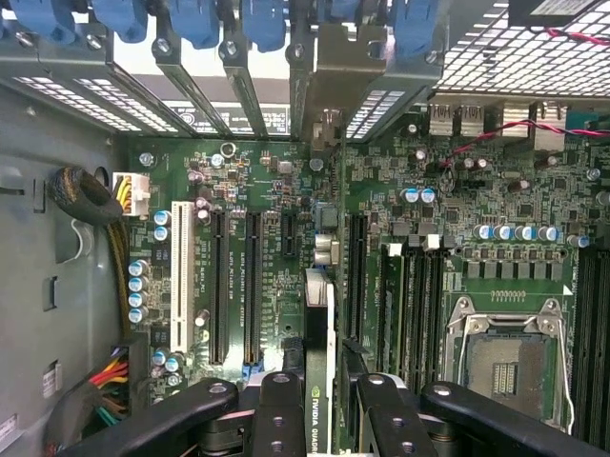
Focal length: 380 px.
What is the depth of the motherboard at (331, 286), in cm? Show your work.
Physical span ≈ 28.1 cm
Edges: (129, 302), (595, 266)
Span in the image = √((595 - 129)² + (302 - 266)²) = 467 px
Depth = focal length × physical span / span in the image = 380 × 28.1 / 467 = 22.9 cm
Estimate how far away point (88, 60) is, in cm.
11.2
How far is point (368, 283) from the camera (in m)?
0.227
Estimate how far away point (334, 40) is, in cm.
11.0
